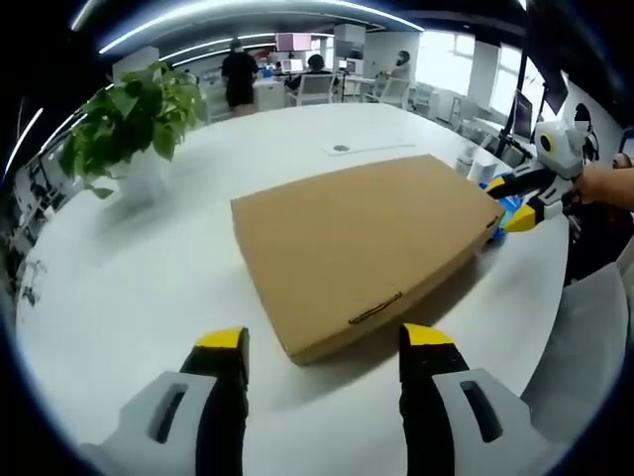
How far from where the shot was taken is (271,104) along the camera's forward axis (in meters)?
2.42

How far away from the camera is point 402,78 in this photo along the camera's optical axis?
100.82 inches

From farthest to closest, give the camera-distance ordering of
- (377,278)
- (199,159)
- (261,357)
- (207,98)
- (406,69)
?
1. (406,69)
2. (207,98)
3. (199,159)
4. (261,357)
5. (377,278)

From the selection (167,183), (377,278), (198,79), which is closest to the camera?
(377,278)

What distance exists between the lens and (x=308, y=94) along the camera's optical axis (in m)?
2.15

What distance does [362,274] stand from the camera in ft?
0.44

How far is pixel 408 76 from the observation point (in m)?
2.52

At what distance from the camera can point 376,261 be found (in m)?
0.14

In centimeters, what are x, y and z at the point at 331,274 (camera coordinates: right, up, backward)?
(0.4, -2.4, -13.4)

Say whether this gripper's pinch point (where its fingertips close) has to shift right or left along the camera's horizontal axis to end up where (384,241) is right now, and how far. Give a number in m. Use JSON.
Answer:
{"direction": "right", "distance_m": 0.047}

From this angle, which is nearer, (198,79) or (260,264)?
(260,264)

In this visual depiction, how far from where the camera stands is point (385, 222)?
0.539 feet

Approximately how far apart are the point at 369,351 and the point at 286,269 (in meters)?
0.12

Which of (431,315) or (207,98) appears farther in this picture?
(207,98)

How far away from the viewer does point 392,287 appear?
12.7 cm

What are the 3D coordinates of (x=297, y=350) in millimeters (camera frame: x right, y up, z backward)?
(-15, -63, -103)

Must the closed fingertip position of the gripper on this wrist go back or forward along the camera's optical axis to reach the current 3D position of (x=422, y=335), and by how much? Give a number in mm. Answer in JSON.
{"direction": "back", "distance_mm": 35}

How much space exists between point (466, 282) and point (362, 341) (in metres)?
0.17

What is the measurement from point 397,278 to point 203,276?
228 millimetres

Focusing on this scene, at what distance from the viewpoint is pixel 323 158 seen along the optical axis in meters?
0.45

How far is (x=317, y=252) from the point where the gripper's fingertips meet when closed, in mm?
44

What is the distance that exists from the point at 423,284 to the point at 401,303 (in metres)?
0.02

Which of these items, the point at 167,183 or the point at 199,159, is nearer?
the point at 167,183

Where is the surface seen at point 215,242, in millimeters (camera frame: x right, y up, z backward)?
(-158, -9, -273)

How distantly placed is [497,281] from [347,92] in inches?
149.04

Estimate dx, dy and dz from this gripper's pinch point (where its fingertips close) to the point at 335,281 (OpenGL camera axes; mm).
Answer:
(9, 22, -6)

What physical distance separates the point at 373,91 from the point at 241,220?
11.199 feet
